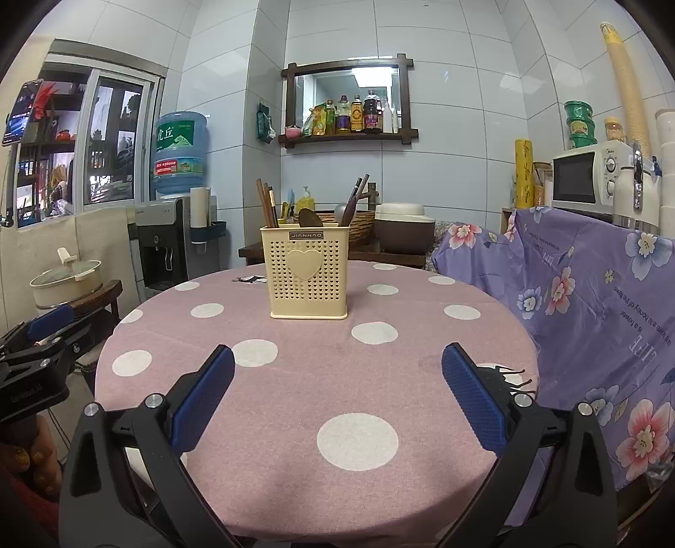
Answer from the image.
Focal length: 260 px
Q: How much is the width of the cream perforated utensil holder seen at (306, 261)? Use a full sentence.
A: Side to side, the width of the cream perforated utensil holder seen at (306, 261) is about 13.2 cm.
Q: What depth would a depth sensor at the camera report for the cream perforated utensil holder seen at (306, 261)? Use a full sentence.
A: Seen from the camera, the cream perforated utensil holder seen at (306, 261) lies at a depth of 41.0 cm.
